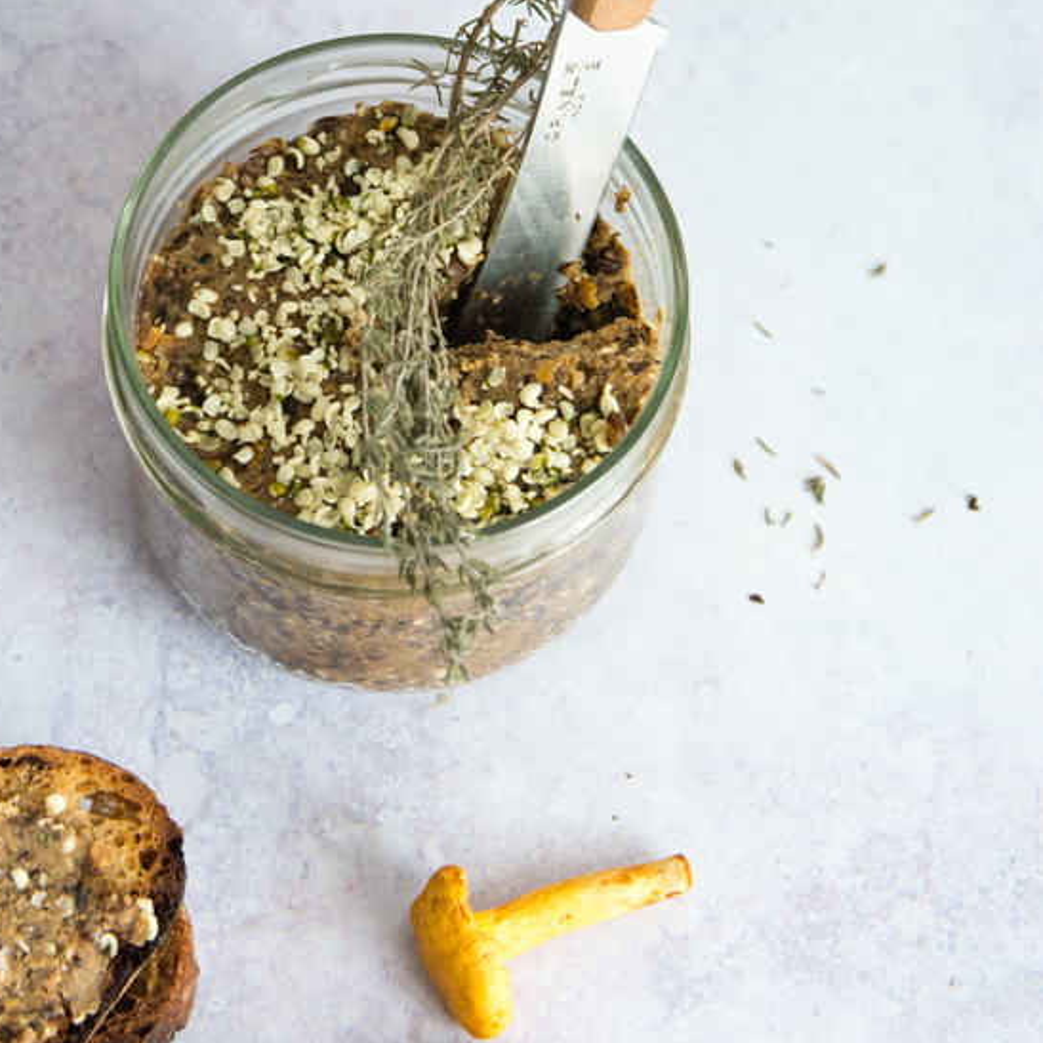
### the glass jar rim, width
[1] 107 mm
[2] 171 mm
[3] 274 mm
1

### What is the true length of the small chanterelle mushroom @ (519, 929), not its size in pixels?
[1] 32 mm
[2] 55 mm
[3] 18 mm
2

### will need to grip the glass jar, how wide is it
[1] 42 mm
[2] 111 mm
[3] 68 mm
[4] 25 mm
2

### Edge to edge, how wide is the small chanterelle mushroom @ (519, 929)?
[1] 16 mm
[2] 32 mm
2

